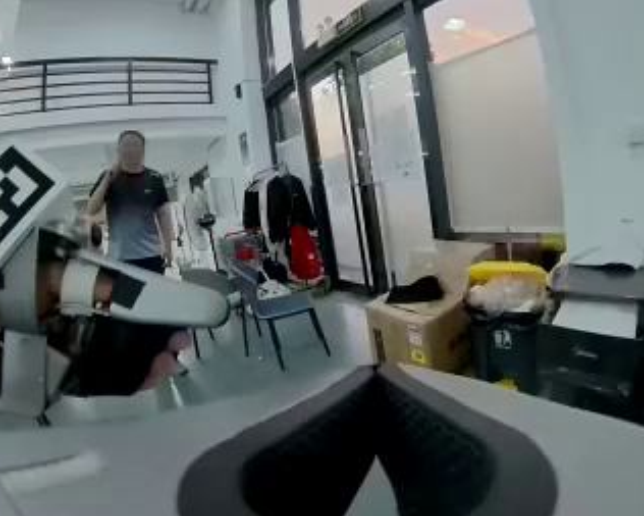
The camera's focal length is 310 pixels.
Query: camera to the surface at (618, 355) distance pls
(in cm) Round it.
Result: 39 cm
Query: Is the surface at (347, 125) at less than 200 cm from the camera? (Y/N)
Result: N
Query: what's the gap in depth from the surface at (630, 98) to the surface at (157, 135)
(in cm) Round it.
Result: 321 cm
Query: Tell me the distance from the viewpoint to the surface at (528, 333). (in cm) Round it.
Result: 116 cm
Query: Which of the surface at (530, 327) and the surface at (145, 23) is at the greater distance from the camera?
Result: The surface at (145, 23)
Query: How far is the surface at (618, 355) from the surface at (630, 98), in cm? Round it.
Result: 119 cm
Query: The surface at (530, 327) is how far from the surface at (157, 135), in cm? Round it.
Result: 475 cm
